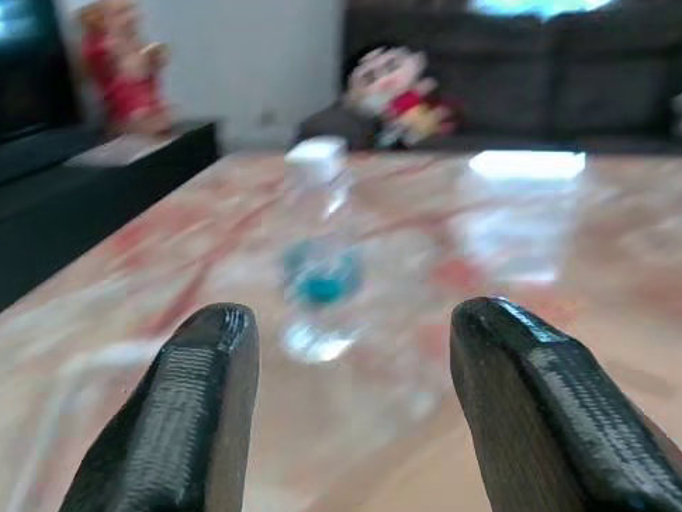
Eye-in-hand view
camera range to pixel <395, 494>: 10.0 in
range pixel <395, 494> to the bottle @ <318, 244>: 6.1 in
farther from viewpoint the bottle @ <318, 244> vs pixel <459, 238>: pixel <459, 238>
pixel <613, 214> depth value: 24.5 in
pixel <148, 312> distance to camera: 17.6 in
